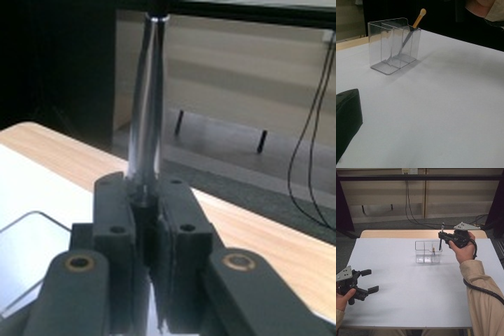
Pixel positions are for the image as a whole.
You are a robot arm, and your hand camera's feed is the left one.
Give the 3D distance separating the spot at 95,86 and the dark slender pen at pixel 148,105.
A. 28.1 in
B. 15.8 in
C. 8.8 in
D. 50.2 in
D
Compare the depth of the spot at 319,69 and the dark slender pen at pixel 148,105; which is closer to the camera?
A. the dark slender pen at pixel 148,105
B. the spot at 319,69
A
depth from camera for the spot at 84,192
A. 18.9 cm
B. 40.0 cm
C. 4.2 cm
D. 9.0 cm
B
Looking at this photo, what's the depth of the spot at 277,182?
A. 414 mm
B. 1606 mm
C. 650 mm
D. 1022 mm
B
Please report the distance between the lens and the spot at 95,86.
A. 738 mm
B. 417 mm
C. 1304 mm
C
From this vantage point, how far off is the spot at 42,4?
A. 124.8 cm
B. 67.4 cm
A
